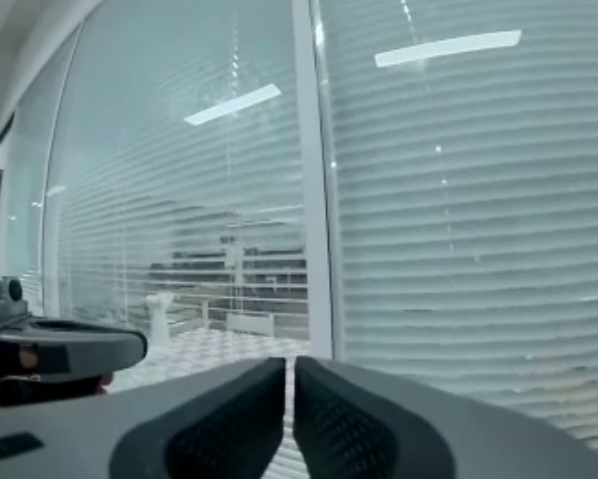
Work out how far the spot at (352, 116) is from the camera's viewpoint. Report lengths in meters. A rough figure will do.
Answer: 0.39 m
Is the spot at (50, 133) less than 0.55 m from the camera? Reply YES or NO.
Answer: NO
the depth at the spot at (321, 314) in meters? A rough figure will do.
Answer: 0.38 m
